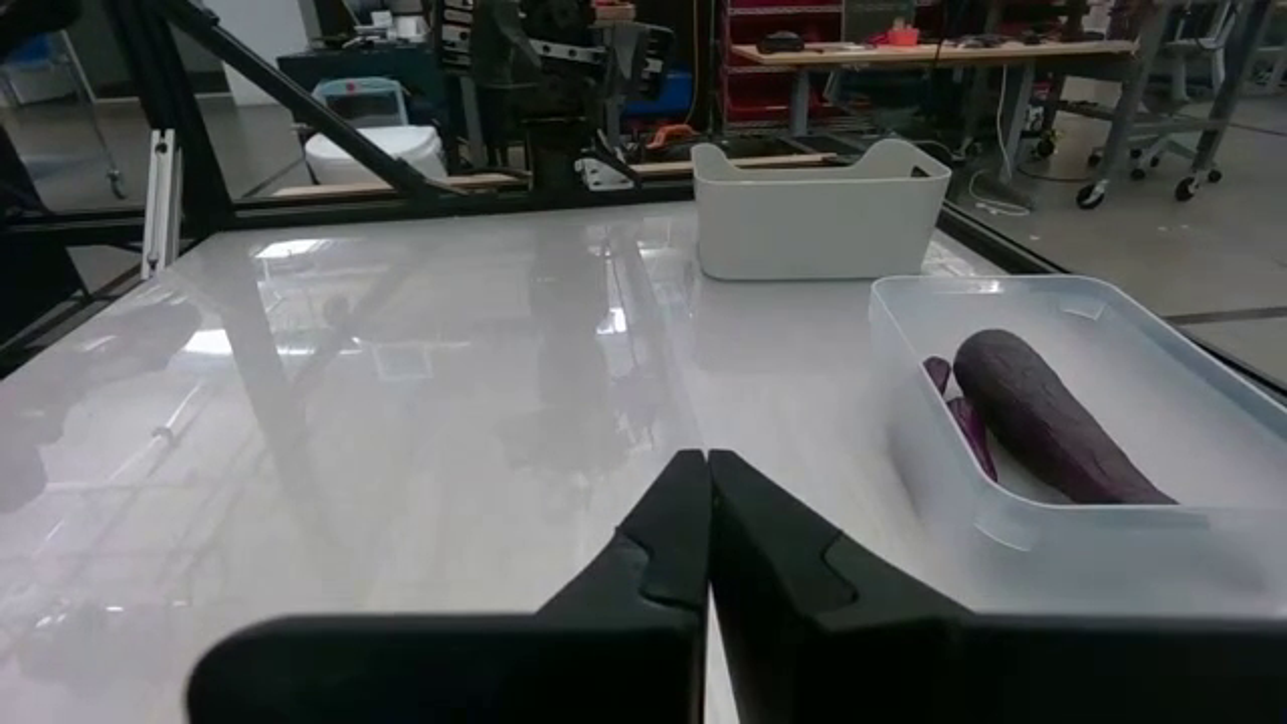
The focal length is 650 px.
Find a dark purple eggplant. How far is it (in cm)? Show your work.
Location: (1038, 421)
Opposite edges: (1023, 464), (1082, 409)
Apparent span = √((1082 - 1023)² + (464 - 409)²) = 81 px
Actual span ≈ 3.5 cm
Depth = focal length × actual span / apparent span = 650 × 3.5 / 81 = 28.1 cm
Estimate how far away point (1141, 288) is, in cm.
247.0
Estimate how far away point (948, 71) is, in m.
3.526
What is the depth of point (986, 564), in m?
0.242
